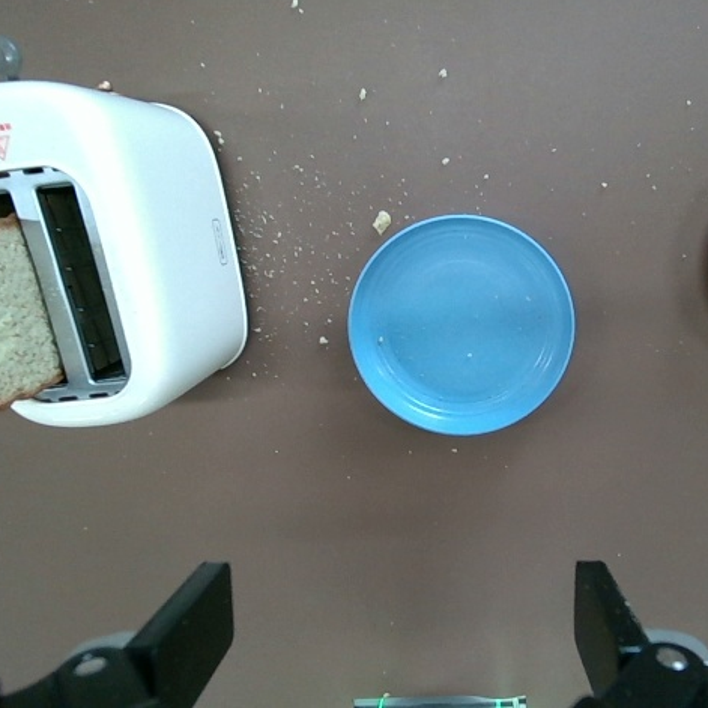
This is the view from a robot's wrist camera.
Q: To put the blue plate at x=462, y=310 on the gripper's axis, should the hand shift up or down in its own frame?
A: up
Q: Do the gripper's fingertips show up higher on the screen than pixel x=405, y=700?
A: yes
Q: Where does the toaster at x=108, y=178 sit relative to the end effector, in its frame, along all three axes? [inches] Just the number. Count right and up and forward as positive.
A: -7.7, 6.0, 8.0
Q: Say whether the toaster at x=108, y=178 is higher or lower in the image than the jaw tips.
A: higher
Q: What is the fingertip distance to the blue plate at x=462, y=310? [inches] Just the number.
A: 14.8
